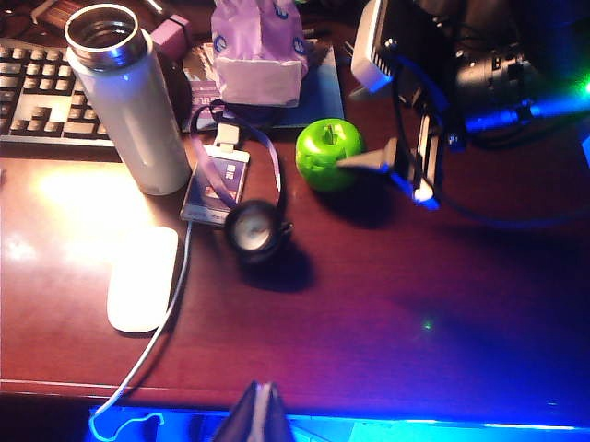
Reading the scene right to left like a line of text, which comes first, the white mouse or the apple? -> The apple.
Would the white mouse be cut away before the middle if you cropped the photo bit by bit from its right side? -> No.
If you read the image row by row starting at the top edge, which of the white mouse or the apple comes up first? -> The apple.
